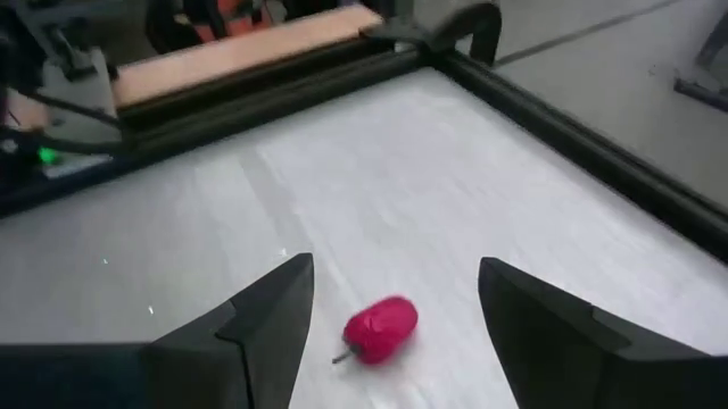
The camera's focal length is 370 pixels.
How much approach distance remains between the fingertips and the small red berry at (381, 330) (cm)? 4.7
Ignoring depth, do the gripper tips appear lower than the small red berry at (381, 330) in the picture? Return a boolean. False
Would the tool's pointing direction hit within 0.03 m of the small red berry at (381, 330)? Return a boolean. False
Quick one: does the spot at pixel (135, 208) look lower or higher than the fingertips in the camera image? Higher
